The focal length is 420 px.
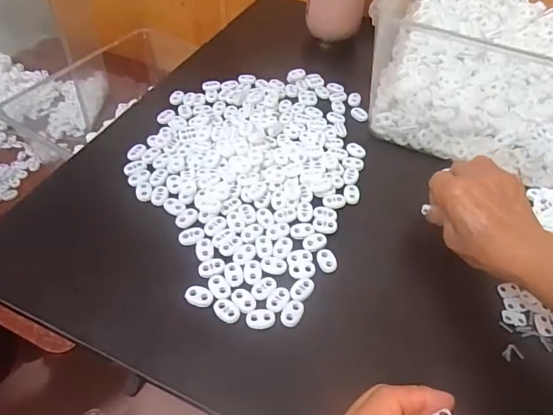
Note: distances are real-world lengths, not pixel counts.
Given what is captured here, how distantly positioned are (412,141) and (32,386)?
3.655ft

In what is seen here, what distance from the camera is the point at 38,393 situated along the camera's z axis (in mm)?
1078

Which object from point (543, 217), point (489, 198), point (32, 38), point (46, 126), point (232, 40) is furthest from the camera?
point (32, 38)

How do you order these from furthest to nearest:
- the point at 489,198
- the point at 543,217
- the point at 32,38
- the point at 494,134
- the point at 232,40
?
the point at 32,38, the point at 232,40, the point at 494,134, the point at 543,217, the point at 489,198

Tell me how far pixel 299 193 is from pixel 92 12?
2.120 ft

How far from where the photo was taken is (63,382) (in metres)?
1.136

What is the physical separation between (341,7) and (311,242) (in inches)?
13.70

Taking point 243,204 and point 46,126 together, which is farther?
point 46,126

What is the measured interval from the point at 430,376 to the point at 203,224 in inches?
12.08

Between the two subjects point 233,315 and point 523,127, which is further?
point 523,127

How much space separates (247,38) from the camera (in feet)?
2.000

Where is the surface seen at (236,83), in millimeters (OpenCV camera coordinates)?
(-50, -155, 520)

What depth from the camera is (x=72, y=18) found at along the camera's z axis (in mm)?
776

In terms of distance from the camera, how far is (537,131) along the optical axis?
18.09 inches

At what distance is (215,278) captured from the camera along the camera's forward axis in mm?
346

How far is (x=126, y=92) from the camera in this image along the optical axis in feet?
2.806

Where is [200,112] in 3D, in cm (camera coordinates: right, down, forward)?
(-8.8, -10.9, 48.3)

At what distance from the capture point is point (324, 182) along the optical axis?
1.364 ft

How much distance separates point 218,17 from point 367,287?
58.2 cm

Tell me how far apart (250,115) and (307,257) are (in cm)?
19.4

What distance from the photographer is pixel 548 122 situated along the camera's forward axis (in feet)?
1.516

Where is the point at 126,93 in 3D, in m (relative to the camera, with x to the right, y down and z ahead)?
(-0.305, -0.232, 0.855)

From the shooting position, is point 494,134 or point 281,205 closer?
point 281,205
